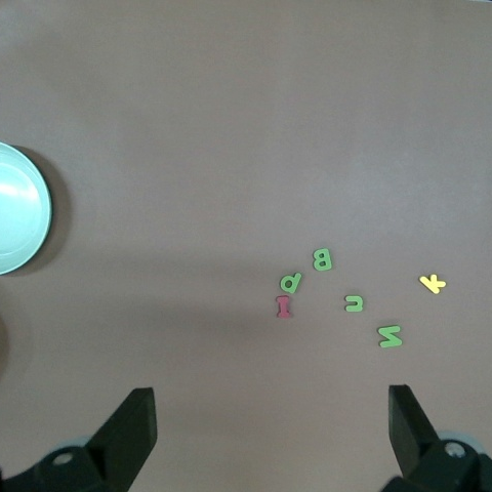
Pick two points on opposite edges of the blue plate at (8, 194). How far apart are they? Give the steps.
True span ≈ 18.1 cm
Opposite edges: (10, 147), (10, 271)
Span in pixels = 271 − 147 = 124 px
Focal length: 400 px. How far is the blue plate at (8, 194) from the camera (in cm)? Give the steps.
Depth = focal length × true span ÷ span in pixels = 400 × 18.1 ÷ 124 = 58.4 cm
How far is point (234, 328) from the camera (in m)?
0.594
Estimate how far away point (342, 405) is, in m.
0.595
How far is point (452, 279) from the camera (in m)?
0.579
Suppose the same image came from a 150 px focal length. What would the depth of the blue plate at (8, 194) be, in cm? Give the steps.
Depth = focal length × true span ÷ span in pixels = 150 × 18.1 ÷ 124 = 21.9 cm
